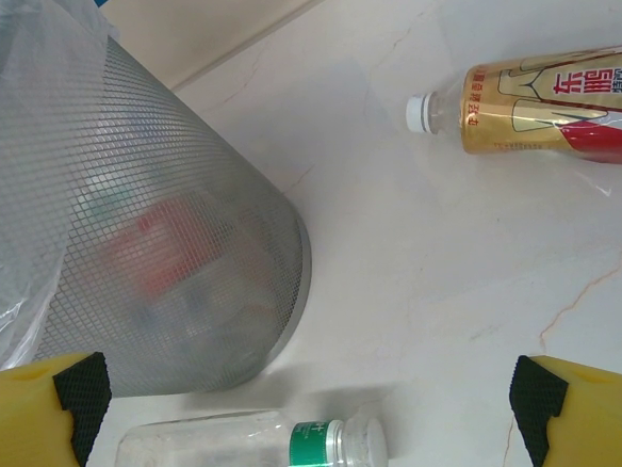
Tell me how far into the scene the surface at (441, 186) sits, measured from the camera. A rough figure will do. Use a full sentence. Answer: From where the picture was taken, the surface at (441, 186) is about 34 cm away.
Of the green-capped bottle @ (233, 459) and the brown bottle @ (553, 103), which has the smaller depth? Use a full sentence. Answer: Of the green-capped bottle @ (233, 459) and the brown bottle @ (553, 103), the lower depth value goes to the brown bottle.
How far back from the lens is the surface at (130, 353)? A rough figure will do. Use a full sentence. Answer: The distance between the lens and the surface at (130, 353) is 24 cm.
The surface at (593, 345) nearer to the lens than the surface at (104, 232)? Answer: No.
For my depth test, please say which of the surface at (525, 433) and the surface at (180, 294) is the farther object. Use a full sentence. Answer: Measured from the camera, the farther of the surface at (525, 433) and the surface at (180, 294) is the surface at (180, 294).
